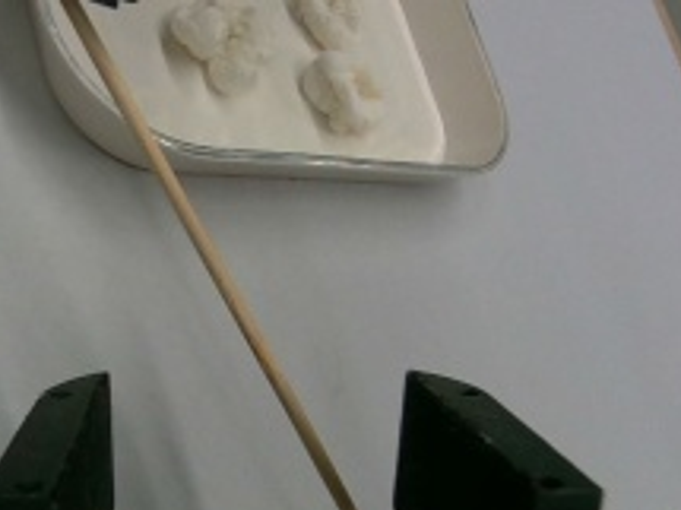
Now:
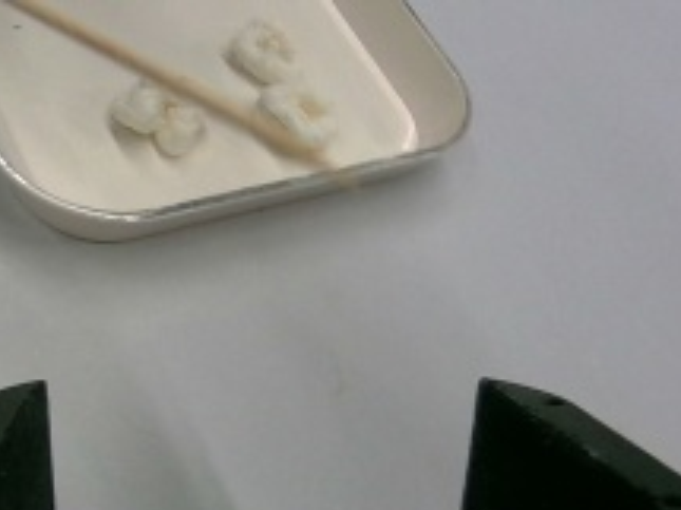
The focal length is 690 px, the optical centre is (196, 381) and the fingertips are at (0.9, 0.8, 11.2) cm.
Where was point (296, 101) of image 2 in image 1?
[352, 74]
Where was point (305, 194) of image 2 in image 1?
[338, 176]
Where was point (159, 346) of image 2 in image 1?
[171, 300]
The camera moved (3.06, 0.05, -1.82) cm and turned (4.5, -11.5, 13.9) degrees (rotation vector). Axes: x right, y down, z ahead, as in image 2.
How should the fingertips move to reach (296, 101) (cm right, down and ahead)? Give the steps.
In image 1: (352, 74)
Lens distortion: small
Without the rotation = (352, 74) rotated by (-4.5, 11.5, -13.9) degrees = (421, 76)
Shift in x = 421 − 296 = 125 px
Pixels from centre = 421 − 196 = 225 px
Depth = (focal length × move right − pixels from centre × move ahead) ÷ shift = (690 × 3.06 − 225 × (-1.82)) ÷ 125 = (2111.4 − (-409.5)) ÷ 125 = 2520.9 ÷ 125 = 20.2 cm
Right of the camera = (x − centre x) × depth ÷ focal length = (296 − 196) × 20.2 ÷ 690 = 2.9 cm
Down from the camera = (y − centre y) × depth ÷ focal length = (101 − 381) × 20.2 ÷ 690 = -8.2 cm
Offset = (right, down, depth) − fingertips = (2.9, -8.2, 20.2) − (0.9, 0.8, 11.2) = (2.0, -9.0, 9.0) cm
Between the fingers? no
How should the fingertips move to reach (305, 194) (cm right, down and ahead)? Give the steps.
In image 1: (338, 176)
Lens distortion: small
Without the rotation = (338, 176) rotated by (-4.5, 11.5, -13.9) degrees = (434, 178)
Shift in x = 434 − 305 = 129 px
Pixels from centre = 434 − 196 = 238 px
Depth = (focal length × move right − pixels from centre × move ahead) ÷ shift = (690 × 3.06 − 238 × (-1.82)) ÷ 129 = (2111.4 − (-433.16)) ÷ 129 = 2544.56 ÷ 129 = 19.7 cm
Right of the camera = (x − centre x) × depth ÷ focal length = (305 − 196) × 19.7 ÷ 690 = 3.1 cm
Down from the camera = (y − centre y) × depth ÷ focal length = (194 − 381) × 19.7 ÷ 690 = -5.3 cm
Offset = (right, down, depth) − fingertips = (3.1, -5.3, 19.7) − (0.9, 0.8, 11.2) = (2.2, -6.1, 8.5) cm
Between the fingers? no
